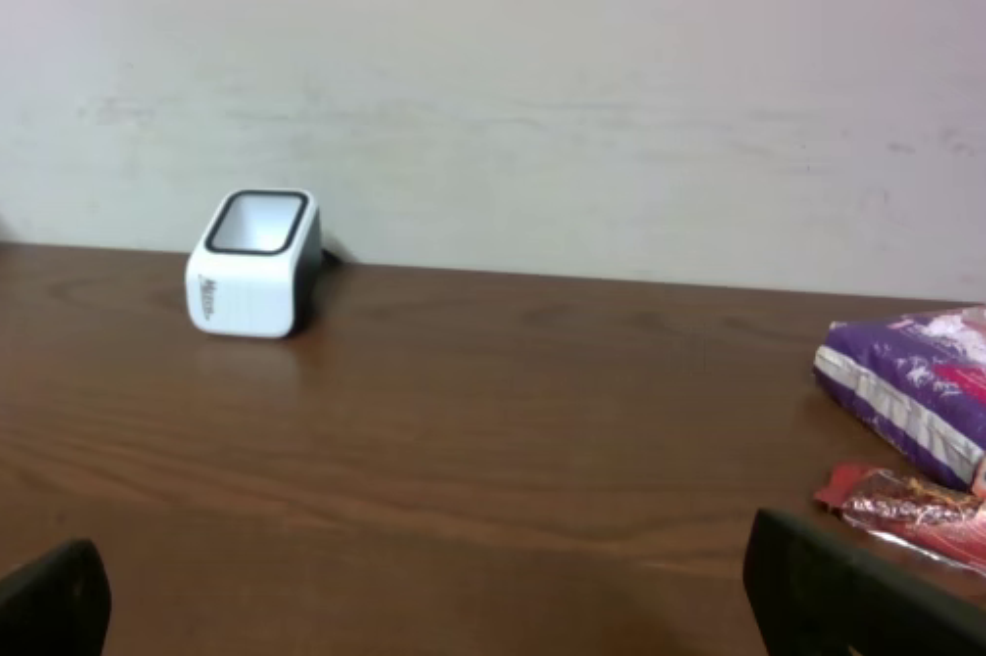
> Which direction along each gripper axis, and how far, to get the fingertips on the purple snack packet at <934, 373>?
Right: 29.8 centimeters, down: 9.0 centimeters, forward: 25.1 centimeters
